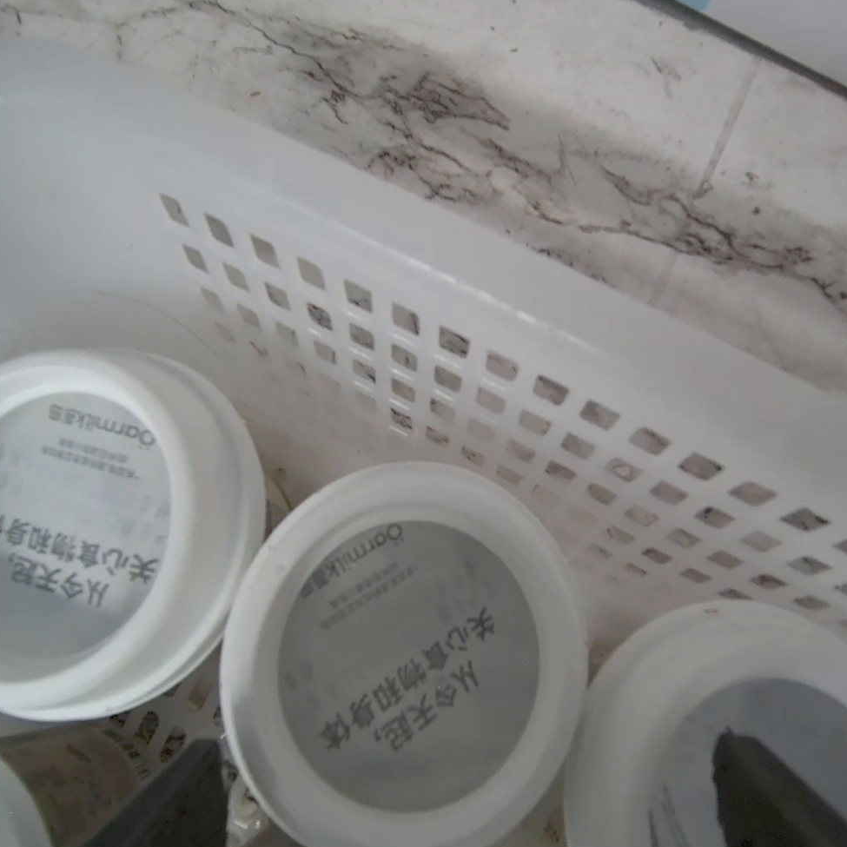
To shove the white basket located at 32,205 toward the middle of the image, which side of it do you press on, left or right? left
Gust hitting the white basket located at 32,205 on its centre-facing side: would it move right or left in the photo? left
